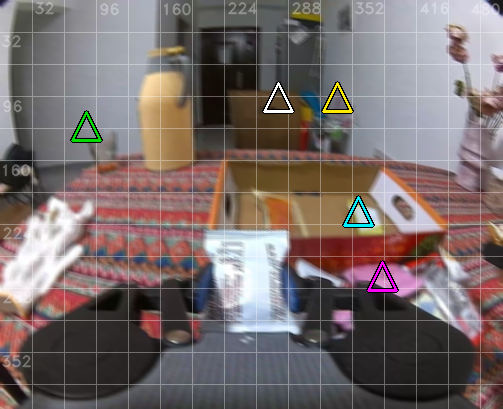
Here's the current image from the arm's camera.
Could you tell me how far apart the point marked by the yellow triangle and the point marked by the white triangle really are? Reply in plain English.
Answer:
Just about 144.4 cm.
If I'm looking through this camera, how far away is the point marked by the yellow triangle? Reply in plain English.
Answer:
Close to 218.5 cm.
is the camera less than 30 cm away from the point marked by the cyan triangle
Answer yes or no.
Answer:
no
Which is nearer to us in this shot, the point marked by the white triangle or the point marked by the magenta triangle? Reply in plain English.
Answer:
The point marked by the magenta triangle is closest.
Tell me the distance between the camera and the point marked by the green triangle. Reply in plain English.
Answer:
It's roughly 245.2 cm from the lens.
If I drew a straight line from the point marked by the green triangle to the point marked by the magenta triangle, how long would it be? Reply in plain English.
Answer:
They're about 342.6 cm apart.
